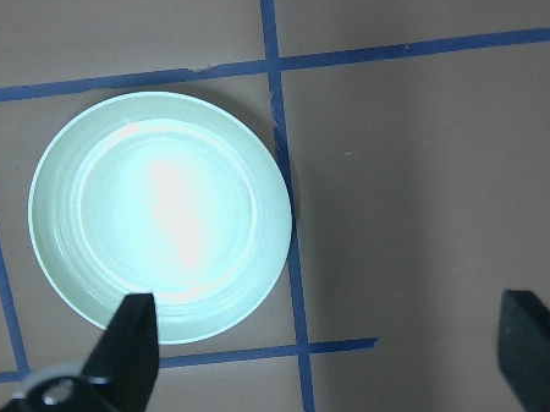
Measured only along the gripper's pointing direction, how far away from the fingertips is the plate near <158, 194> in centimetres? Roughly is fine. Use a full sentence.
The fingertips would draw level with the plate near <158, 194> after a forward move of 28 centimeters.
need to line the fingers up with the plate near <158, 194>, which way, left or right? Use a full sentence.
In the photo, the plate near <158, 194> is found to the left of the gripper.
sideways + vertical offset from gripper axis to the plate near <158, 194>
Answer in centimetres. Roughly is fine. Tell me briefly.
It's 12 centimeters to the left and 4 centimeters down.
